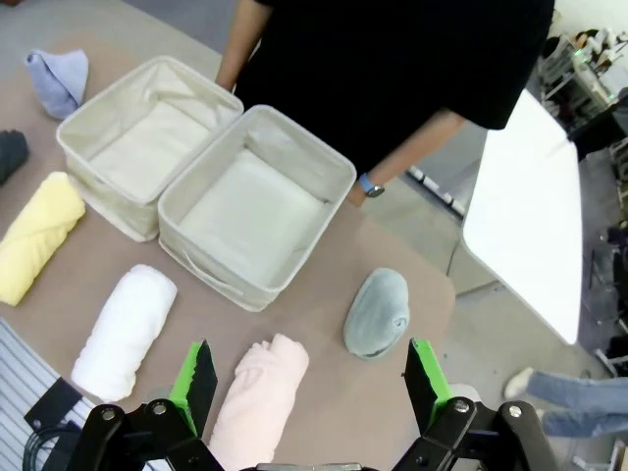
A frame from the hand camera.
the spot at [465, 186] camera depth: 216.1 centimetres
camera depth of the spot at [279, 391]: 48.4 centimetres
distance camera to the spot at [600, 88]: 297.9 centimetres
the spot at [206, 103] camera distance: 65.2 centimetres
